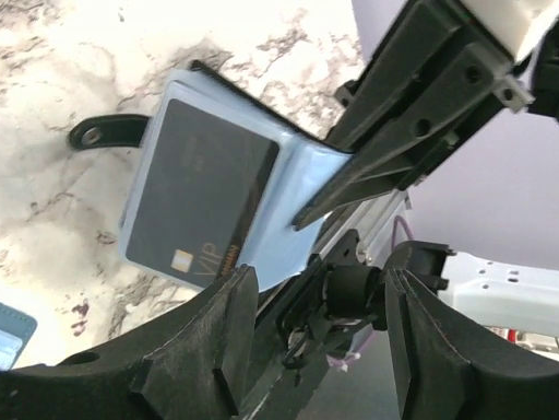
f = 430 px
Side to side, the width of the black VIP card at pixel x=211, y=166 is about 5 cm.
The depth at the black VIP card at pixel x=211, y=166 is 20 cm.
